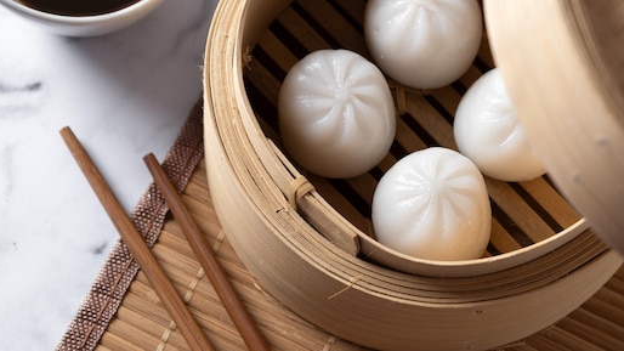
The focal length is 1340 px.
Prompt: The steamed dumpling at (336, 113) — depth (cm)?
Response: 50.5

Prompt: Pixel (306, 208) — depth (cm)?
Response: 46.2

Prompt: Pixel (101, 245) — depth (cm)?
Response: 53.3

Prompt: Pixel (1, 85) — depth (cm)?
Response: 55.5

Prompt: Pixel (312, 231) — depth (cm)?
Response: 46.6

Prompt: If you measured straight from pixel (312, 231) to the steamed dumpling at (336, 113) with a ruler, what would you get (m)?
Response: 0.057

